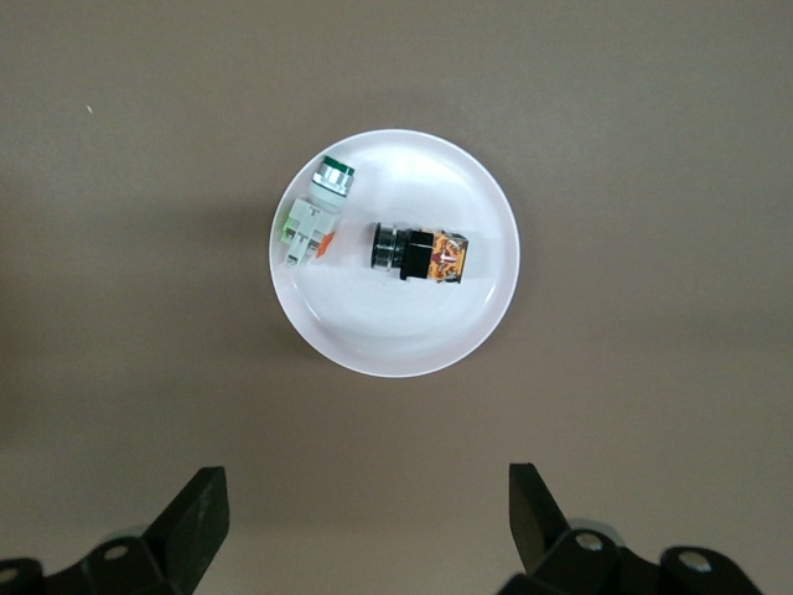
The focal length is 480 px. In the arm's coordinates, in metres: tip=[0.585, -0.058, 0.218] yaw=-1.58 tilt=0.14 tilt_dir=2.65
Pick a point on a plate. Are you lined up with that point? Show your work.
Plate: pixel (397, 337)
Where the gripper would land: (400, 309)
Offset right in the image ≈ -0.003 m
Offset up in the image ≈ -0.024 m
Image right, in the arm's axes = (cos(yaw), sin(yaw)) = (cos(-1.58), sin(-1.58)) = (-0.009, -1.000)
Image up, in the arm's axes = (-sin(yaw), cos(yaw)) = (1.000, -0.009)
Move = offset right * image right + offset up * image up = -0.003 * (-0.009, -1.000) + (-0.024) * (1.000, -0.009) = (-0.024, 0.003) m
Target = tip + move = (0.585, -0.058) + (-0.024, 0.003) = (0.561, -0.055) m
Distance to move = sqrt((-0.024)^2 + 0.003^2) = 0.024 m
Lined up (within 0.02 m)? 0.024 >= 0.02, so no
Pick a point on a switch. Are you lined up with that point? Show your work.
Switch: pixel (316, 213)
Where the gripper would land: (400, 309)
Offset right in the image ≈ -0.055 m
Offset up in the image ≈ 0.076 m
Image right, in the arm's axes = (cos(yaw), sin(yaw)) = (cos(-1.58), sin(-1.58)) = (-0.009, -1.000)
Image up, in the arm's axes = (-sin(yaw), cos(yaw)) = (1.000, -0.009)
Move = offset right * image right + offset up * image up = -0.055 * (-0.009, -1.000) + 0.076 * (1.000, -0.009) = (0.076, 0.054) m
Target = tip + move = (0.585, -0.058) + (0.076, 0.054) = (0.661, -0.004) m
Distance to move = sqrt(0.076^2 + 0.054^2) = 0.093 m
Lined up (within 0.02 m)? 0.093 >= 0.02, so no
